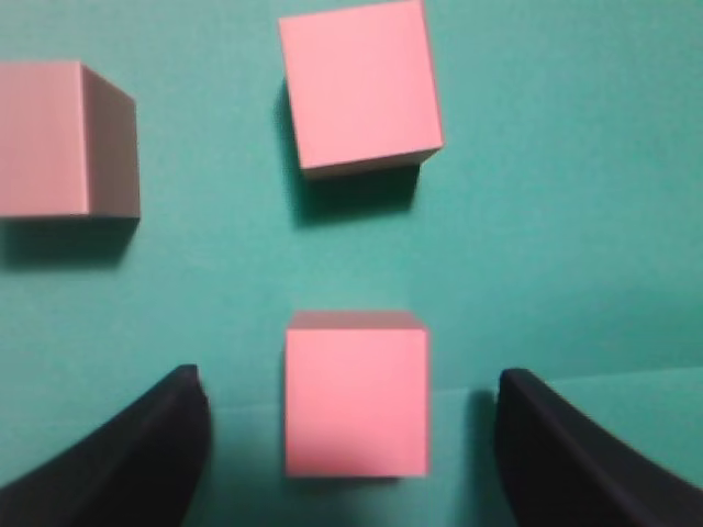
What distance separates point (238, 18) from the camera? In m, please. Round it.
about 0.14 m
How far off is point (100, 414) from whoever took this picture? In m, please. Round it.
about 0.14 m
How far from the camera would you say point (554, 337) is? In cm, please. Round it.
about 14 cm
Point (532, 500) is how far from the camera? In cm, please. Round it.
about 10 cm
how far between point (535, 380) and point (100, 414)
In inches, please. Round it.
about 4 in
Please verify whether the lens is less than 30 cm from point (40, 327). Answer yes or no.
yes
